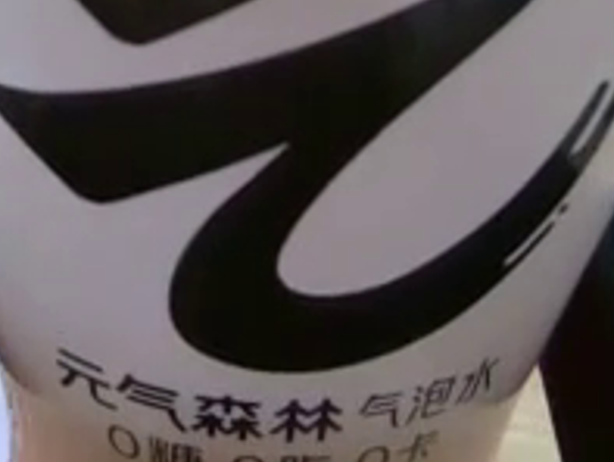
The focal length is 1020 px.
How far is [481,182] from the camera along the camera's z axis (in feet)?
0.24

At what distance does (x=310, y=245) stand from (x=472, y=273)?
1.4 cm

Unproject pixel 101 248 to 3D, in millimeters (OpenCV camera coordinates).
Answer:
(-15, 1, 75)

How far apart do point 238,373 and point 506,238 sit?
0.02 m

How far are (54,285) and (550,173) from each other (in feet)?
0.13

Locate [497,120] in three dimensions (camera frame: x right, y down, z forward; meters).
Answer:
(0.013, -0.008, 0.070)

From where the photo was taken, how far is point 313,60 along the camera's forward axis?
0.06 metres

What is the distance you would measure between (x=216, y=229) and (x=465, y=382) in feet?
0.10

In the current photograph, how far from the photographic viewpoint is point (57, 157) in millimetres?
71

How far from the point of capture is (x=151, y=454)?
0.09 metres

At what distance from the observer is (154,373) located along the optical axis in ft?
0.27

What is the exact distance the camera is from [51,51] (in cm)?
6.4

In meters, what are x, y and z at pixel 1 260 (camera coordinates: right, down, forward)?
(-0.025, 0.003, 0.082)

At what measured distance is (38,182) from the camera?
0.07 m

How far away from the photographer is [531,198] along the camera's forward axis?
77 millimetres

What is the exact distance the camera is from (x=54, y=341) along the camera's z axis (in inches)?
3.36

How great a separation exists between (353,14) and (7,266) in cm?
3.8
